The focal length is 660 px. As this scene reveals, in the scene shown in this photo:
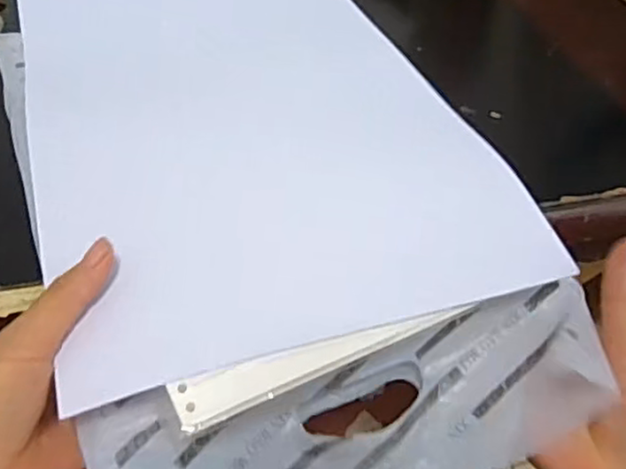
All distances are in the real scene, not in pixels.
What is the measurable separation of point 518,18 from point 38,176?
627 mm

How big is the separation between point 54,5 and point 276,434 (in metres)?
0.358

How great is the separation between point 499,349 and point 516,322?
0.018 metres

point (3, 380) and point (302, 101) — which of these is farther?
point (302, 101)

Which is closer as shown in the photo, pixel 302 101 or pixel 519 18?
pixel 302 101

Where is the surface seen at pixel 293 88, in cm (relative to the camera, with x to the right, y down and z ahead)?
(-1.4, -10.2, 45.6)

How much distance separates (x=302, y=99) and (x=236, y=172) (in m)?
0.078

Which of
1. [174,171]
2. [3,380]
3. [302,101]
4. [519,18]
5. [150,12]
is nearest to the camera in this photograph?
[3,380]

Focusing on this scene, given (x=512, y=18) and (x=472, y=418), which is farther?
(x=512, y=18)

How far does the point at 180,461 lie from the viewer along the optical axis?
1.028 ft

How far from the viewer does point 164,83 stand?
0.445 metres

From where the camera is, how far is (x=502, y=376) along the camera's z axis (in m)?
0.352

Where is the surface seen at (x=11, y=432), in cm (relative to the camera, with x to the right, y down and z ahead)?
(-12.8, 8.3, 27.9)

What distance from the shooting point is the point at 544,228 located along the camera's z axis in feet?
1.183

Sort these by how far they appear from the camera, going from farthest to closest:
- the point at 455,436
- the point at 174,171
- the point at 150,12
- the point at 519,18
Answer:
the point at 519,18, the point at 150,12, the point at 174,171, the point at 455,436

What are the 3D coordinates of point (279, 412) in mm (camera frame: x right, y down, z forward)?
(-17, 90, 339)

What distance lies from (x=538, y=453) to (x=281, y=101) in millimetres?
264

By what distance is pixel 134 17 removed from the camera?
19.41 inches

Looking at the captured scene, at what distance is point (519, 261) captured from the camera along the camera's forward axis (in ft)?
1.172

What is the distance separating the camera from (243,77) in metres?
0.461

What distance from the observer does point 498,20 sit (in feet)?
2.656

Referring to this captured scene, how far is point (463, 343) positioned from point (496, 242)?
0.058 metres

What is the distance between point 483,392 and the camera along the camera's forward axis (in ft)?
1.149
